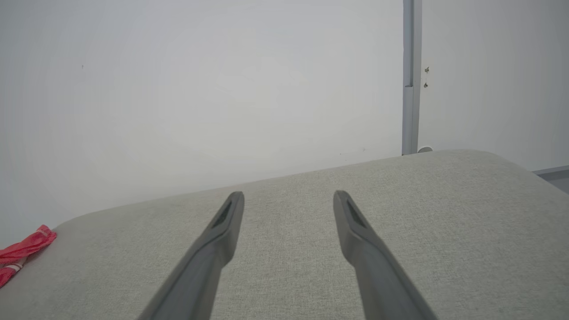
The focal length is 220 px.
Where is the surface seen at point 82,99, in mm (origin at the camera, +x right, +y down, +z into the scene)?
(-535, -160, 574)

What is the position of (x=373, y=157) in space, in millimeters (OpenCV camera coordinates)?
(251, -6, 620)

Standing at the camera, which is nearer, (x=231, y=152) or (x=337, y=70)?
(x=337, y=70)

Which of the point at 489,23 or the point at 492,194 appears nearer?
the point at 492,194

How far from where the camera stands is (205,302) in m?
0.07

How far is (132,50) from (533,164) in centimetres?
119.3

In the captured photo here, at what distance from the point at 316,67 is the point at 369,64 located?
12.3 centimetres

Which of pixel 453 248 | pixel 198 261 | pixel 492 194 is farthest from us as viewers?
pixel 492 194

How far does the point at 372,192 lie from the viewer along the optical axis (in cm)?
35.0

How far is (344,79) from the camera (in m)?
0.53

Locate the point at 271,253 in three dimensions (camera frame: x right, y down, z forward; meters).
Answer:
(-0.015, 0.121, 0.283)

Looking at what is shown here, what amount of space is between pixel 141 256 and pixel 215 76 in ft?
1.34

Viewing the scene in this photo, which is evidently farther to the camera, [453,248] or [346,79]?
[346,79]

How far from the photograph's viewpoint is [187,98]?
565mm

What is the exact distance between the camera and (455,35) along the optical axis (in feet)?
1.72

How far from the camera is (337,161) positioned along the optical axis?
24.79 inches

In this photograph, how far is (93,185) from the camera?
27.53 inches

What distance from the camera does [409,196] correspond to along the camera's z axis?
325 millimetres

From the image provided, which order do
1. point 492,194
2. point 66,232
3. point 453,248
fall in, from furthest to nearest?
1. point 66,232
2. point 492,194
3. point 453,248

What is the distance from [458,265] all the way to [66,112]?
2.933 feet

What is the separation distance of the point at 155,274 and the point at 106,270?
0.10 meters

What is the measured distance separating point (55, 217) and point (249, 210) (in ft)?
2.85

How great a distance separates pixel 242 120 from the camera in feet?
1.92
